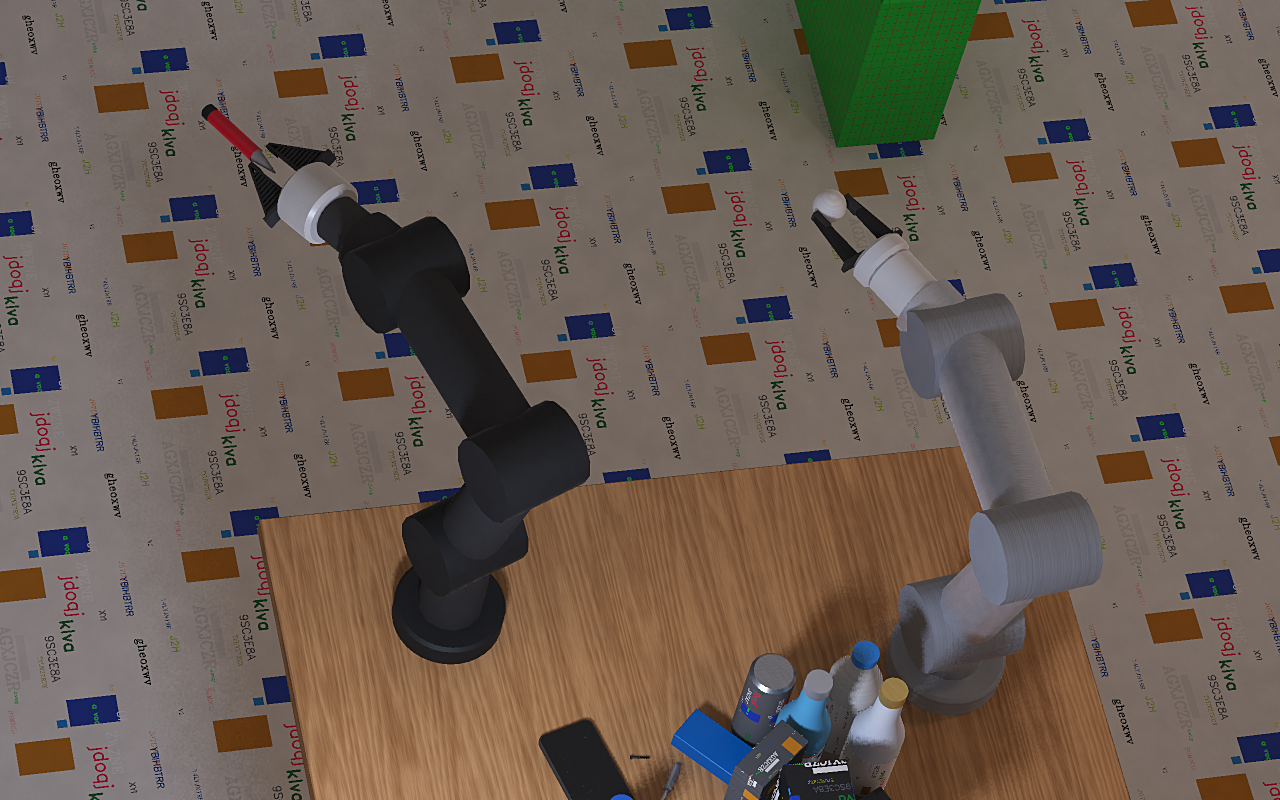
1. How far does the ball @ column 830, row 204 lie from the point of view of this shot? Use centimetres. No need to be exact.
544cm
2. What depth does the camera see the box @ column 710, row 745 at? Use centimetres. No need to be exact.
528cm
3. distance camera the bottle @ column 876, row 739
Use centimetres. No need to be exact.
516cm
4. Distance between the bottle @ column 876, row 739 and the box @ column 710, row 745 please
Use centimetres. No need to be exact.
22cm
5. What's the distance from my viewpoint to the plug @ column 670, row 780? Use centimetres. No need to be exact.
526cm
